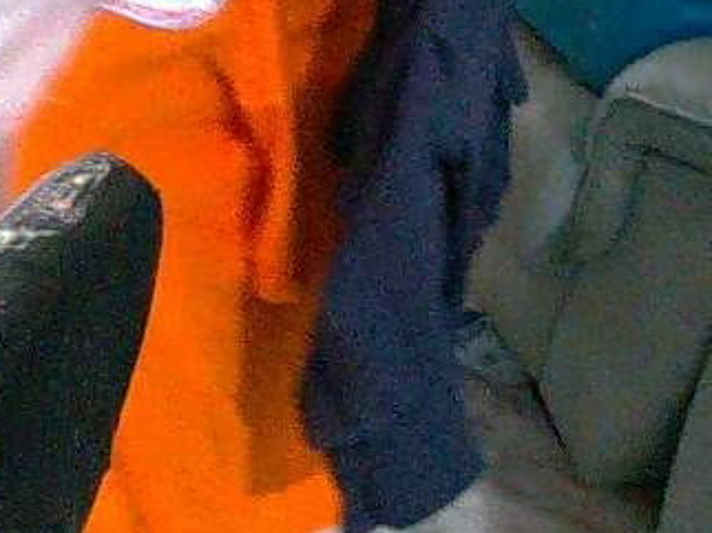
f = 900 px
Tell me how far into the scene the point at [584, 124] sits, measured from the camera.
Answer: Depth: 91 cm.
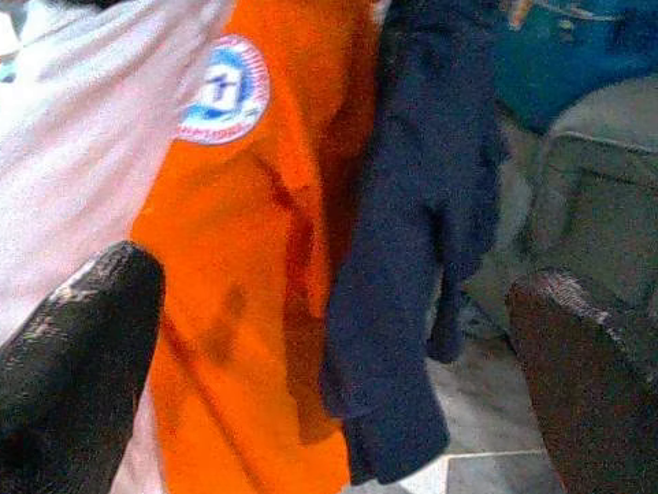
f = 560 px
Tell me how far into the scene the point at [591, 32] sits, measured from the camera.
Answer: Depth: 76 cm.
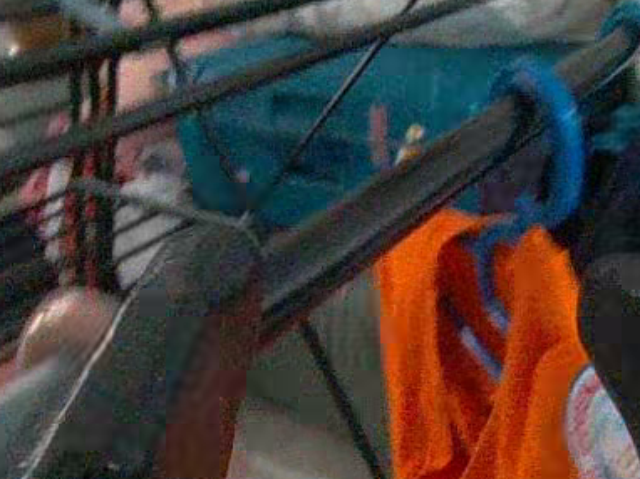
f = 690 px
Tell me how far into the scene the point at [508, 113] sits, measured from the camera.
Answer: Depth: 24 cm.
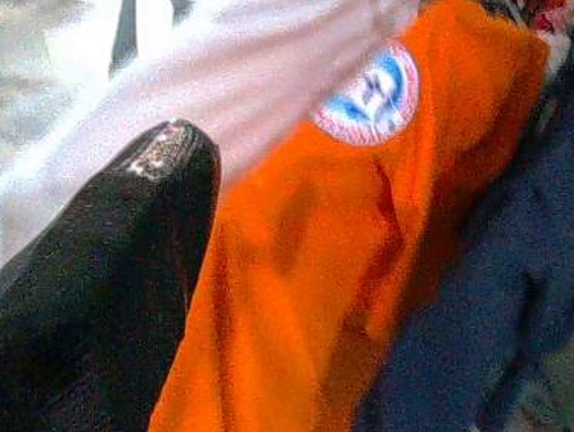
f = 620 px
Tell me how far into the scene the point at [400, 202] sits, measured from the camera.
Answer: Depth: 36 cm.
